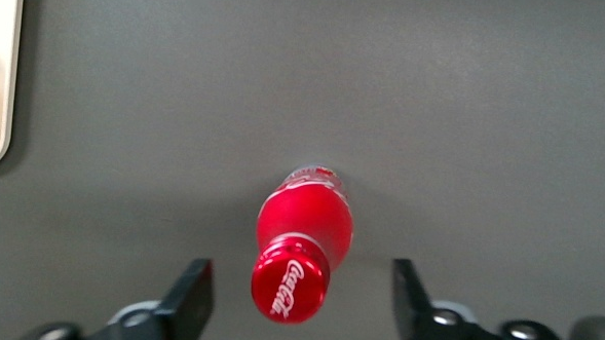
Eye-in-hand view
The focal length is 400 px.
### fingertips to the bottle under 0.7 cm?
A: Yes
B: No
B

